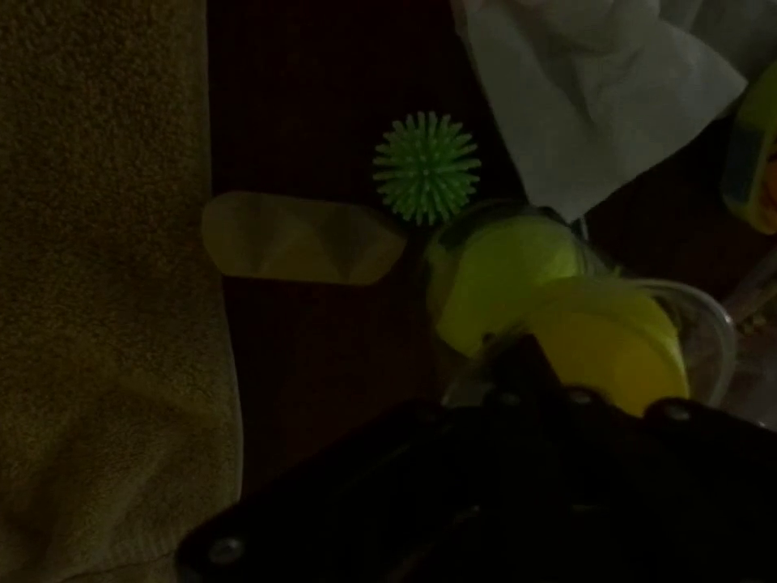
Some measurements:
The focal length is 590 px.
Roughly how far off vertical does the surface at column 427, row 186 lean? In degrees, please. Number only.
72
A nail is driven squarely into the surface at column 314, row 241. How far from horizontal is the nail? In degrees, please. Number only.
61
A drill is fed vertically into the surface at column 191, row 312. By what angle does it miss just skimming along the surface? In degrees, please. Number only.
80
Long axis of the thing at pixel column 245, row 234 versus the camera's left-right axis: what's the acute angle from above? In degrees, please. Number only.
12
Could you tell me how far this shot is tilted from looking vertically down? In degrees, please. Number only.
40
